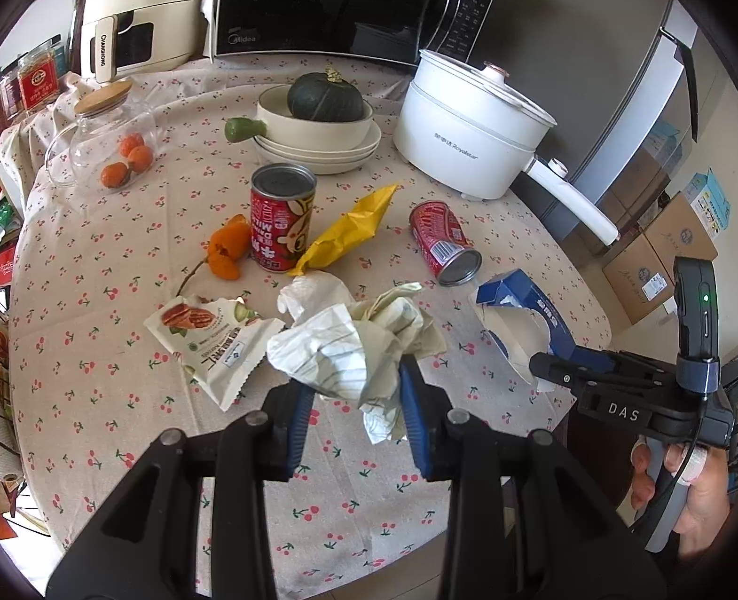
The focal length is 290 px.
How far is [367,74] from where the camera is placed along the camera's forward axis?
41.0cm

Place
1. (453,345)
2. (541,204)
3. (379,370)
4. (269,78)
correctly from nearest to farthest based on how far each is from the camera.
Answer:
(379,370), (453,345), (269,78), (541,204)

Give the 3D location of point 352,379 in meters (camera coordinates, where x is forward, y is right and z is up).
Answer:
(0.103, -0.006, -0.029)

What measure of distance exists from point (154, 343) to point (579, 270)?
4.255 feet

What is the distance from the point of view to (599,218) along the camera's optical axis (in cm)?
34.7

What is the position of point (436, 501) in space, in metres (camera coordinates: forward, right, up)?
(0.177, 0.053, -0.154)

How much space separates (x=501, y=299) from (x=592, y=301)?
1.033 ft

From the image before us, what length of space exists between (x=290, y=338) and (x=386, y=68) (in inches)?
21.64

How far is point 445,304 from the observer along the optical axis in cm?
27.7

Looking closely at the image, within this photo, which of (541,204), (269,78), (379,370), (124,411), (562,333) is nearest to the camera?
(379,370)

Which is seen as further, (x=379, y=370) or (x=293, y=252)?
(x=293, y=252)

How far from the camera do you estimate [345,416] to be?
20.4 centimetres

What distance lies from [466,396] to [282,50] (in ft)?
1.629

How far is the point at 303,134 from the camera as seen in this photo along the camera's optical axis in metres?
0.273

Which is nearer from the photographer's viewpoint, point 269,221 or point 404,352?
point 404,352

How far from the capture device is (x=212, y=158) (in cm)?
30.4

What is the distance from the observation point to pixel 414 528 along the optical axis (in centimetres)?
16.4

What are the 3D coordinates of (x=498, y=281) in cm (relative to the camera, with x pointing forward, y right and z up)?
(20.5, 9.9, 1.3)

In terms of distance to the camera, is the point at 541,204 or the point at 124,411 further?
the point at 541,204

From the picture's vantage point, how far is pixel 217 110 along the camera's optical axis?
34.5cm

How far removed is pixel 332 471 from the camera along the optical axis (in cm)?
18.0

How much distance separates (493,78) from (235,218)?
40.1 cm

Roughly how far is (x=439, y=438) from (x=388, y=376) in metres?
0.040
